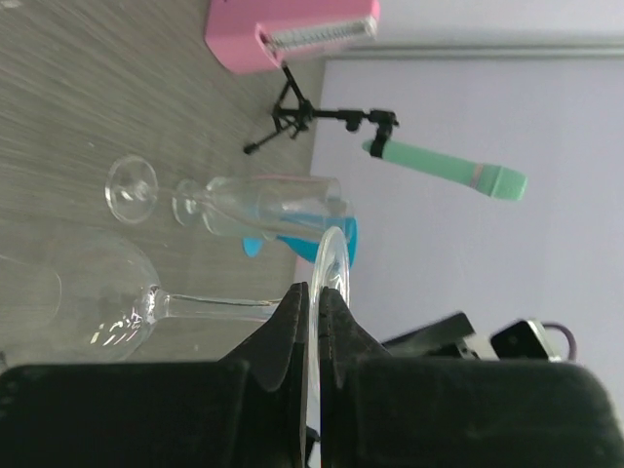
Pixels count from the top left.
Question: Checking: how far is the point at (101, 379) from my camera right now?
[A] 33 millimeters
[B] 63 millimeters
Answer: A

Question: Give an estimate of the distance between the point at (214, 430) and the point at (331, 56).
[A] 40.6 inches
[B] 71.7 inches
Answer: A

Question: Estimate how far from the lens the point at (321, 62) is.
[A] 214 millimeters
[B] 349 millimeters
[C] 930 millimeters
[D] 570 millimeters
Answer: C

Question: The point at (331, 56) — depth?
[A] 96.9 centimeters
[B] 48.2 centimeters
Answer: A

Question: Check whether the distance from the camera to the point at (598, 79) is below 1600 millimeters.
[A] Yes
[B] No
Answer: A

